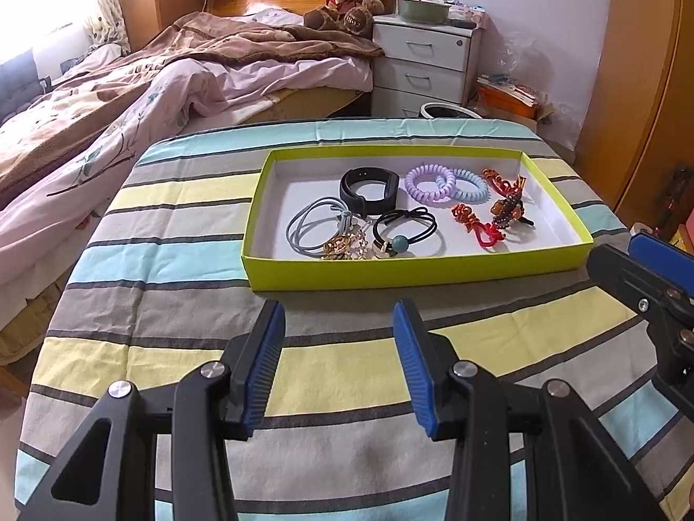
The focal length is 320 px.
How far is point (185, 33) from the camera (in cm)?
152.7
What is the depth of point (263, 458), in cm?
13.5
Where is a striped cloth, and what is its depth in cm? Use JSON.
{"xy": [340, 462], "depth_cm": 13.6}
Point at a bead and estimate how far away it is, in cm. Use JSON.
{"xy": [398, 245], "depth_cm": 23.7}
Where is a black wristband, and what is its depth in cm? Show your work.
Position in the image: (355, 202)
Opposite edges: (339, 192), (396, 192)
Size in pixels = 396 − 339 = 57 px
Real size ≈ 4.9 cm
Distance = focal length × real size / size in pixels = 320 × 4.9 / 57 = 27.5 cm
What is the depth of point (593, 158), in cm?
101.2
